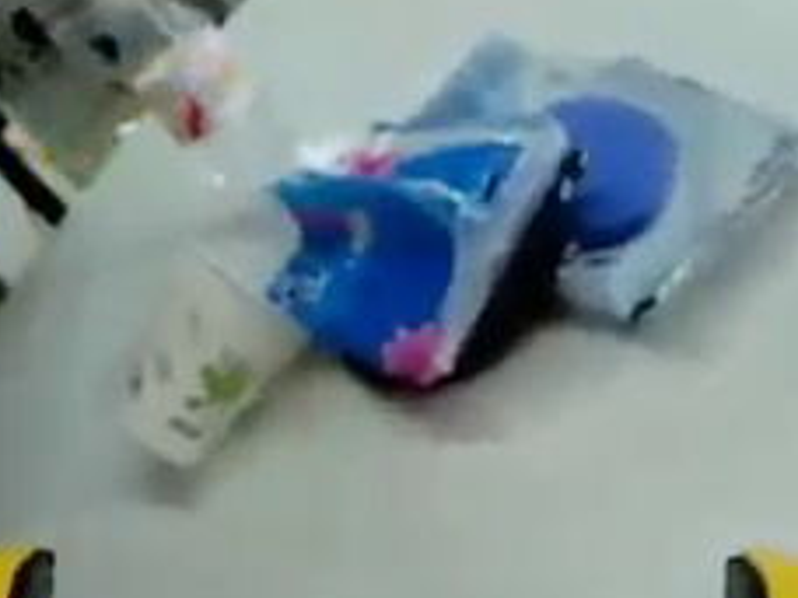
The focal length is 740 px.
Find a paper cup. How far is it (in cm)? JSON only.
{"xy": [215, 347], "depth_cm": 29.4}
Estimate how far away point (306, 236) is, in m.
0.34
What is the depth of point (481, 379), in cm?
27.0
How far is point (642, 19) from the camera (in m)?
0.40
